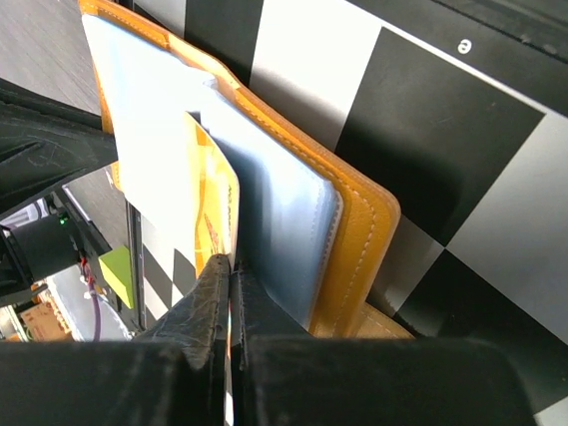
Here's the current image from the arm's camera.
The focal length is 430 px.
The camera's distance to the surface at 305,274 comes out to 4.6in.
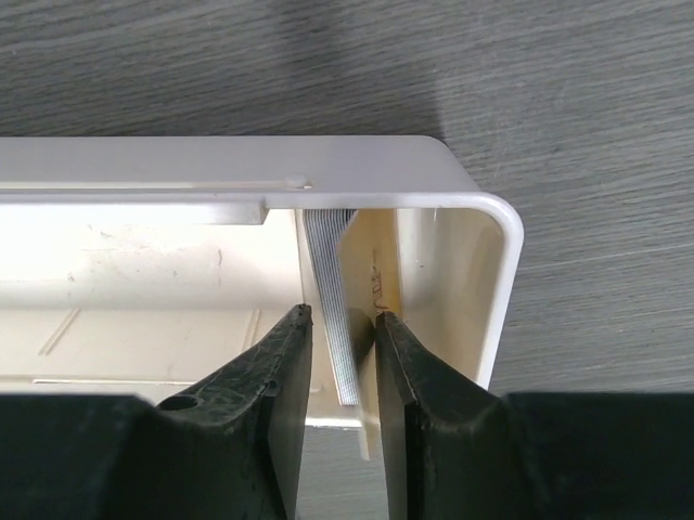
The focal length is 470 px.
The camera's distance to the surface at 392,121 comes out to 6.7in.
